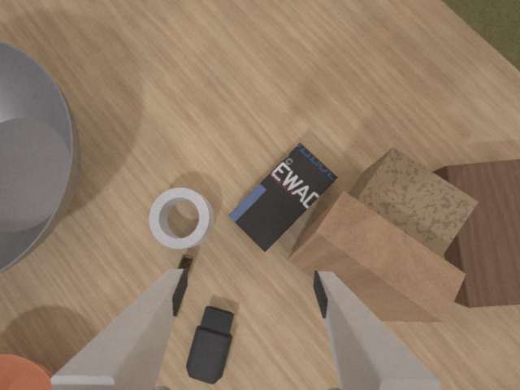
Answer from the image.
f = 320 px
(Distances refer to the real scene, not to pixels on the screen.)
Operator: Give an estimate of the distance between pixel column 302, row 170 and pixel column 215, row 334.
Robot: Roughly 14.1 cm
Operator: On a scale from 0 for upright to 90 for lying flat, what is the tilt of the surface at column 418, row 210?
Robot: Roughly 90°
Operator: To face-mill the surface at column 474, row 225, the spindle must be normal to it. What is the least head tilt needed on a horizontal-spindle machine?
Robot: Roughly 90°
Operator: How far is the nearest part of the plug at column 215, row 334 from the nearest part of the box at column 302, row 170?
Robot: Roughly 5.4 cm
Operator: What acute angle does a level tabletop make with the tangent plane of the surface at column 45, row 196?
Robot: Roughly 0°
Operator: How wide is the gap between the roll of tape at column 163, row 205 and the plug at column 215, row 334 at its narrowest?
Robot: Roughly 4.8 cm
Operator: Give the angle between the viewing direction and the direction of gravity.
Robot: Roughly 8°
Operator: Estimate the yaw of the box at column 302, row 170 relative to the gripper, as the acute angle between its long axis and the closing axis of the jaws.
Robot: Roughly 47°
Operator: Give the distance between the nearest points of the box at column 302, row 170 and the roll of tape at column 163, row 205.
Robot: Roughly 1.5 cm
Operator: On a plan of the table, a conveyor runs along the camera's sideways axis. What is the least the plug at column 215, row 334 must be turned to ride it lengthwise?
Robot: Roughly 75°
